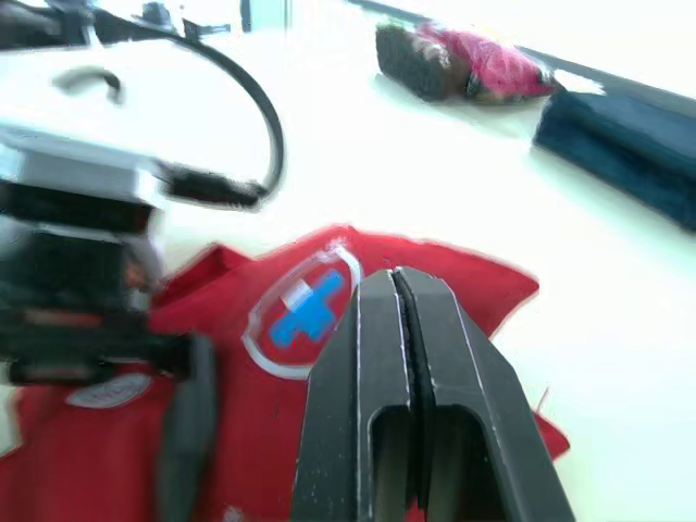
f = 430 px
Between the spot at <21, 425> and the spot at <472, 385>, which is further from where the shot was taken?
The spot at <21, 425>

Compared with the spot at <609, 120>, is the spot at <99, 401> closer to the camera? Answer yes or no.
Yes

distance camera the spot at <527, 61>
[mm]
515 millimeters

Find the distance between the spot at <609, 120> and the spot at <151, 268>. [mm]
417 millimeters

